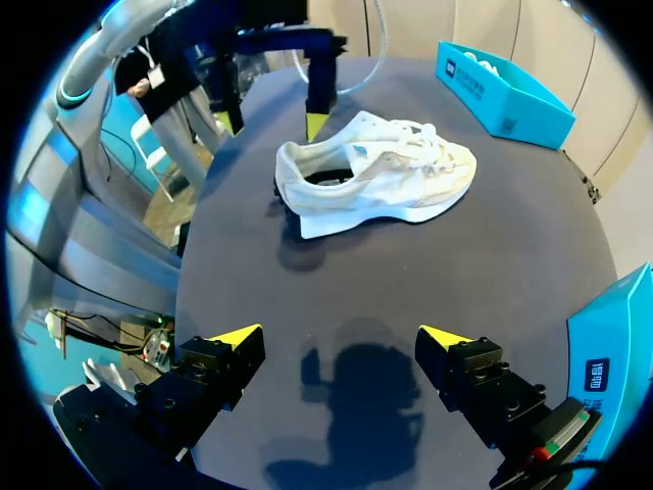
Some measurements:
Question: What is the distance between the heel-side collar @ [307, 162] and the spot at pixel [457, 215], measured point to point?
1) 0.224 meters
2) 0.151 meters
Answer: 1)

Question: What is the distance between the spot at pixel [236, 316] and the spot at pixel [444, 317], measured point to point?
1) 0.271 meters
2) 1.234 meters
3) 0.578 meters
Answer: 1)

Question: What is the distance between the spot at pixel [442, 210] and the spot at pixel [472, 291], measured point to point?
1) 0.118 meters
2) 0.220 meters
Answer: 1)

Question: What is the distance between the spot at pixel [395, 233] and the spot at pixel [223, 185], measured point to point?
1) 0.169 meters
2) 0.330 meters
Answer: 2)

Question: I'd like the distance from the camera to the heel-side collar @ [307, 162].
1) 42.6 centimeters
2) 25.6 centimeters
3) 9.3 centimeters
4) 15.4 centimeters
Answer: 2)

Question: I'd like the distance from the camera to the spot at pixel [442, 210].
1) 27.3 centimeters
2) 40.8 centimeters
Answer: 1)

